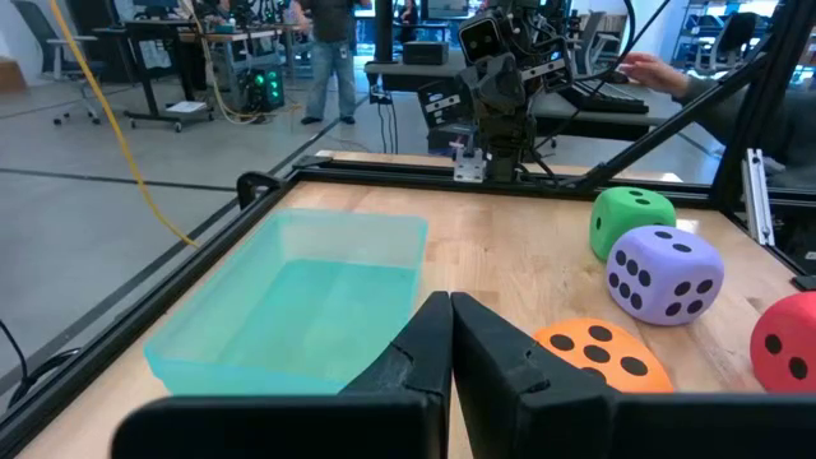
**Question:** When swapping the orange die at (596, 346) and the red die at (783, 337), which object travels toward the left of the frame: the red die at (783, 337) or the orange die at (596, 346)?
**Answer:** the red die

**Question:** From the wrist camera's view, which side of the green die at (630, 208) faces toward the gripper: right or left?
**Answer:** left

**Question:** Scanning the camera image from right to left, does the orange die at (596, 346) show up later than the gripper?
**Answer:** no

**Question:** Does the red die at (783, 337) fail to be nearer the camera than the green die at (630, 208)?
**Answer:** no

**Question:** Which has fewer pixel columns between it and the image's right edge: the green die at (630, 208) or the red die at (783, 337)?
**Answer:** the red die

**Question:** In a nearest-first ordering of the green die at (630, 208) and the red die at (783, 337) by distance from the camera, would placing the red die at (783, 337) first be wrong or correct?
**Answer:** correct

